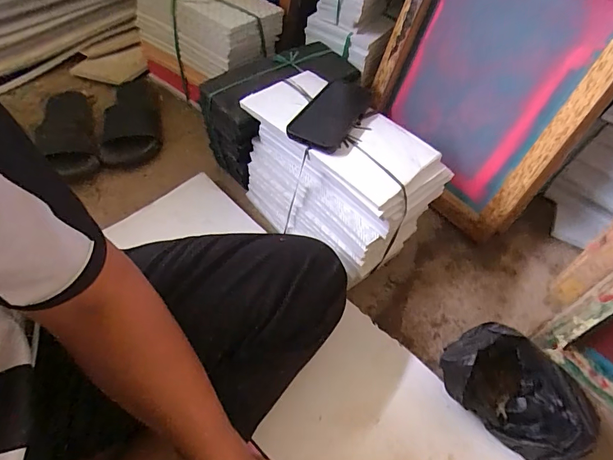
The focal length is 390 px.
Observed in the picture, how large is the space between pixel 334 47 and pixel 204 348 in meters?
0.606

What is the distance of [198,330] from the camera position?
1.565 ft

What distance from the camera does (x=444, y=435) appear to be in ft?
1.759

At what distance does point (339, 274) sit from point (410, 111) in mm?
402

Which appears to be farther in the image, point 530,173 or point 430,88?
point 430,88

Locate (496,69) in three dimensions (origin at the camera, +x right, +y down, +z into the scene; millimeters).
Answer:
(323, -272, 633)

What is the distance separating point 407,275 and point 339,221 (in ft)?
0.621

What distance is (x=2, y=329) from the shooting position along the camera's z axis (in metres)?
0.366

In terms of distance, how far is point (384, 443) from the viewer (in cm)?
52.9

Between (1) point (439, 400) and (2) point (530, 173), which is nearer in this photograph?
(1) point (439, 400)

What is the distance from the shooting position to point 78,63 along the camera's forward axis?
95.7 centimetres

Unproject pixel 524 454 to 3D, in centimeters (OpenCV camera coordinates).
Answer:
(28.7, 29.3, 51.2)

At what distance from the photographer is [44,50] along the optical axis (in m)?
0.981

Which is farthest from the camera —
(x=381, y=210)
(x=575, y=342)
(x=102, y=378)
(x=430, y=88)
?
(x=430, y=88)

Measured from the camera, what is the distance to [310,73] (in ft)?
2.183

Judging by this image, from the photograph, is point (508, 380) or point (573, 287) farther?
point (573, 287)

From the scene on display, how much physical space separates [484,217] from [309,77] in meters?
0.396

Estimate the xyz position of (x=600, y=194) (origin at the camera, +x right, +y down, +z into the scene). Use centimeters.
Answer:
(53.6, -6.5, 68.0)

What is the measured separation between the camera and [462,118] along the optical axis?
69.5cm

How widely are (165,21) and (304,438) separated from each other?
0.824m

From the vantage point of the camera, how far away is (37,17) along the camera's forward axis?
3.126 feet

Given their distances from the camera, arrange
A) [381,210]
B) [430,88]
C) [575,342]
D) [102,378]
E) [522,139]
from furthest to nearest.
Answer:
[430,88], [522,139], [575,342], [381,210], [102,378]

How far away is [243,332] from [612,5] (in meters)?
0.622
